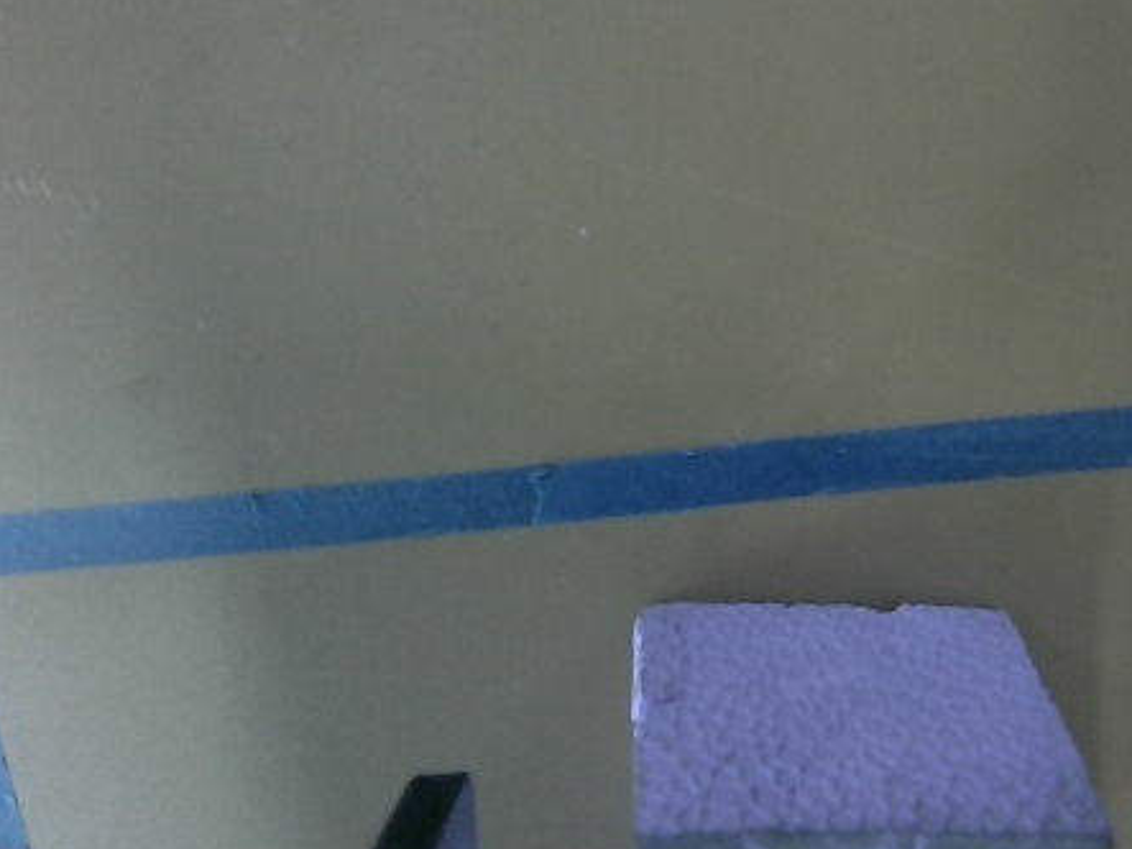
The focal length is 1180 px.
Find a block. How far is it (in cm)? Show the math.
Location: (867, 801)
Opposite edges: (637, 792), (1094, 792)
Size in pixels = 1094 - 637 = 457 px
Physical size ~ 5.5 cm
Distance = focal length * physical size / size in pixels = 1180 * 5.5 / 457 = 14.2 cm
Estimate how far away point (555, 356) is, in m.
0.178
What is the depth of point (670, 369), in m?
0.179
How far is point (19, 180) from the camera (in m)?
0.170
